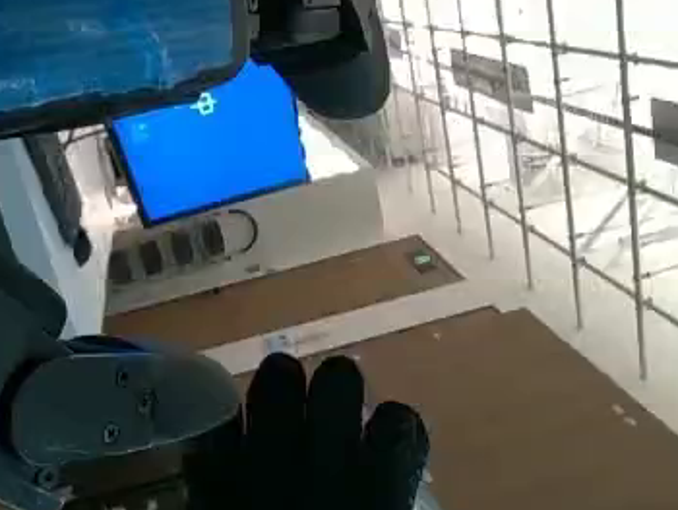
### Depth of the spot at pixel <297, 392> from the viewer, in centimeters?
It's 30.7 centimeters away.

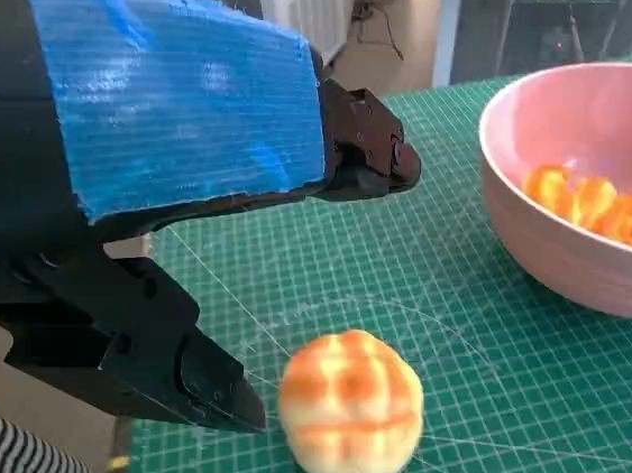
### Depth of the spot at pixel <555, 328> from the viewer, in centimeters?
It's 26.4 centimeters away.

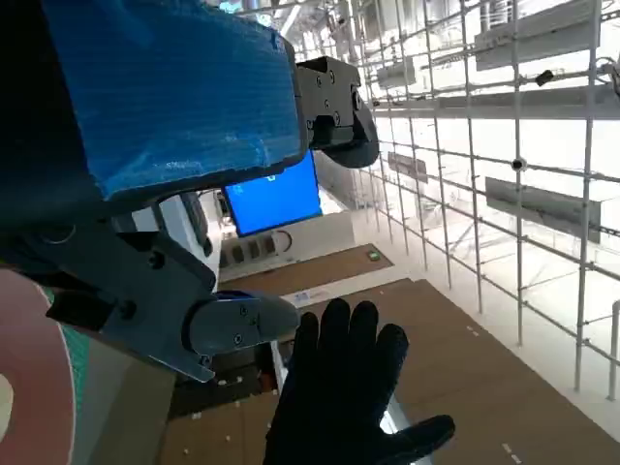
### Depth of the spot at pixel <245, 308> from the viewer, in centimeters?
It's 10.0 centimeters away.

